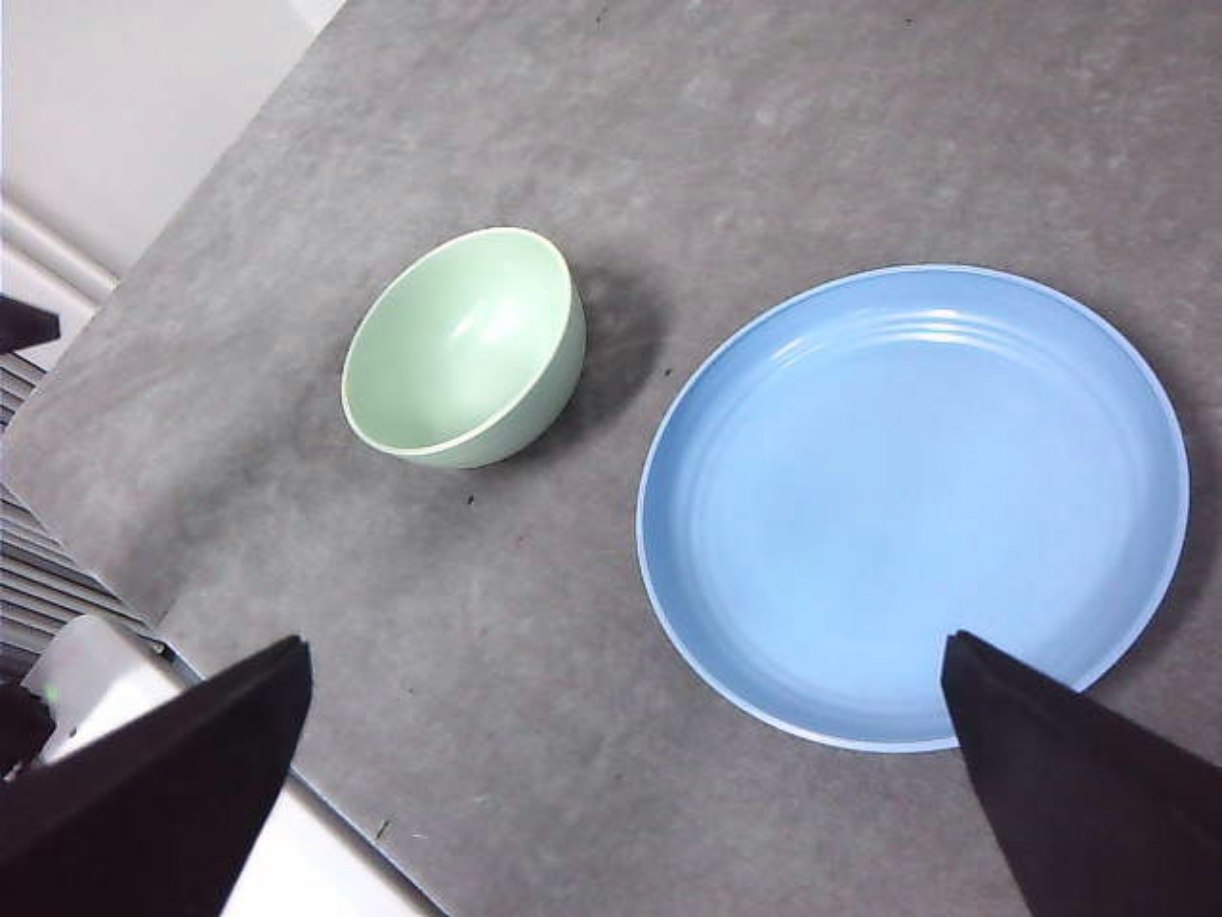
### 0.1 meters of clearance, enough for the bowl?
no

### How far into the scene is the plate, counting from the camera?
Roughly 0.340 meters from the viewpoint.

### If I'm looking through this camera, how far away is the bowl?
It's roughly 0.491 meters from the lens.

